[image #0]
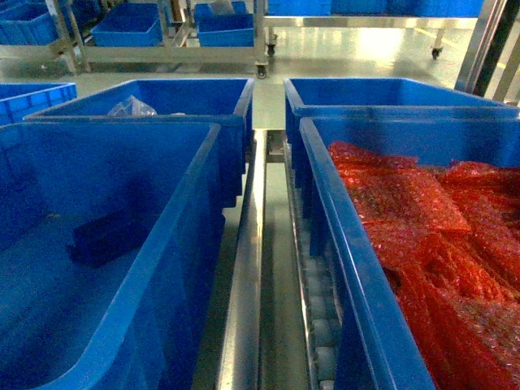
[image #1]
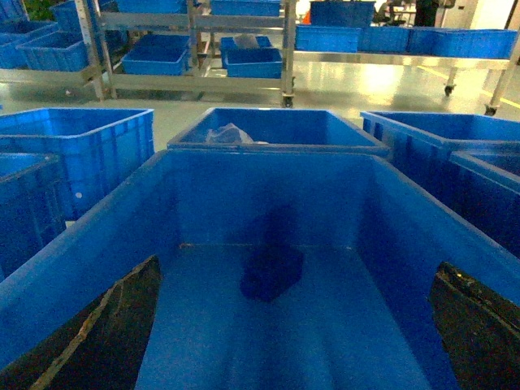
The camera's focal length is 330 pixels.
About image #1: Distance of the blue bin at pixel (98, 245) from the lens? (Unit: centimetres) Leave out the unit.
27.1
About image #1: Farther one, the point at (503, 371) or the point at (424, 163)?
point at (424, 163)
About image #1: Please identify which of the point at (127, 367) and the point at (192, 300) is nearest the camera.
point at (127, 367)
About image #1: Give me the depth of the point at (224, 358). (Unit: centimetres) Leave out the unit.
34.3
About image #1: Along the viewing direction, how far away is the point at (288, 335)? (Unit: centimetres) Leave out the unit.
37.5
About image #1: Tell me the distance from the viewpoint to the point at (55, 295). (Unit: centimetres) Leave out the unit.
21.3
